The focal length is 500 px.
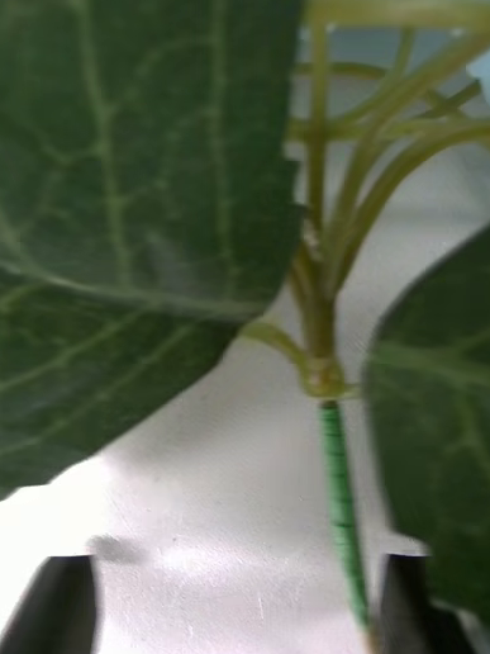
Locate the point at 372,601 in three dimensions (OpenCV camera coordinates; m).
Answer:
(0.029, 0.062, 0.113)

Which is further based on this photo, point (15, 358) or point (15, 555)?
point (15, 555)

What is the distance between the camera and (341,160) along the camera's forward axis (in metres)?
0.08

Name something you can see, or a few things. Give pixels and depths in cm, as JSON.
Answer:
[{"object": "green stem", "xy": [342, 513], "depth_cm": 10.6}]

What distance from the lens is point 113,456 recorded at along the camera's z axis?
0.10 meters

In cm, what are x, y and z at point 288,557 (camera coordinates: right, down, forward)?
(1.0, 5.1, 11.1)

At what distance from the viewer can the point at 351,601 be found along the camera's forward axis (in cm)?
11.4

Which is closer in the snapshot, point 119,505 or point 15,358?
point 15,358

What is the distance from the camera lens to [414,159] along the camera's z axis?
84 mm

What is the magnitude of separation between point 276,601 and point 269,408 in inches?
1.96

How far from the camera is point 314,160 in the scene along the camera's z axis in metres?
0.08

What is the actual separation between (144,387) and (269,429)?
5.3 cm

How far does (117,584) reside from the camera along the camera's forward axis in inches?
4.56

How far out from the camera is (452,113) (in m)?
0.08

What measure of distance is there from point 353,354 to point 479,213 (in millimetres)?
33

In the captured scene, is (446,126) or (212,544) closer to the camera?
(446,126)

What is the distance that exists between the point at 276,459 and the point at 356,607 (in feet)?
0.14

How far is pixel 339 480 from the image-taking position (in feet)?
0.34
